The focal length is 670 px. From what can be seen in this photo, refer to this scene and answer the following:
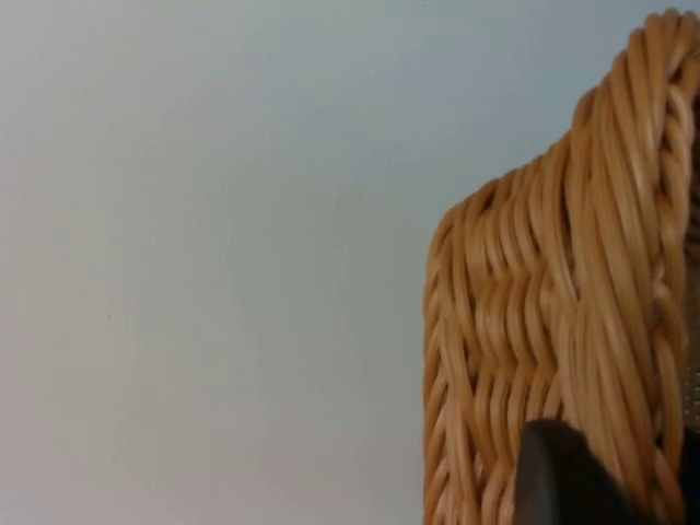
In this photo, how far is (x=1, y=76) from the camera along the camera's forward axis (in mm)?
268

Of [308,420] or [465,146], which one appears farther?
[465,146]

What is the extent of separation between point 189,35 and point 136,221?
97mm

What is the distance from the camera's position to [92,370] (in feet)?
0.880

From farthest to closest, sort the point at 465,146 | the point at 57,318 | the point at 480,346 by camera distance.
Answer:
the point at 465,146, the point at 57,318, the point at 480,346

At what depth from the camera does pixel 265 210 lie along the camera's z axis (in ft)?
1.063

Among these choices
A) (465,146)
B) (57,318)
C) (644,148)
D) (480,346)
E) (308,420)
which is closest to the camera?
(644,148)

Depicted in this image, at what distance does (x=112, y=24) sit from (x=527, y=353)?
0.839 feet

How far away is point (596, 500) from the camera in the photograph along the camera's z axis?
0.288 ft

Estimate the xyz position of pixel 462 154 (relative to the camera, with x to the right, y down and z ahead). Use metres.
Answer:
(0.066, -0.073, 0.409)

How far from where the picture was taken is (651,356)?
10.2 centimetres

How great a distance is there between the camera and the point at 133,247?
285 millimetres

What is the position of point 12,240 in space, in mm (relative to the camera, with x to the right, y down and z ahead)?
(-131, -13, 259)

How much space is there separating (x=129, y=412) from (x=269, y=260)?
93 millimetres

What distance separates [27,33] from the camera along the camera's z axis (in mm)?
277

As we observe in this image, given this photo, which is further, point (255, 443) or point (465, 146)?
point (465, 146)

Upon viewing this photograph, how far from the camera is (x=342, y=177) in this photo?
355 mm

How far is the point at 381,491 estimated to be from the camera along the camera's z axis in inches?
13.19

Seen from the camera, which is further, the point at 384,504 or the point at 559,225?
the point at 384,504

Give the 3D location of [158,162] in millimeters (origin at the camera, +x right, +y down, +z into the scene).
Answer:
(-87, -50, 298)

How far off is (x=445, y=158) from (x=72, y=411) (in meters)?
0.247

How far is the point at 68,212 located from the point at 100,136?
3.7 cm

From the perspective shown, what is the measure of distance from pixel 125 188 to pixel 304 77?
0.117m
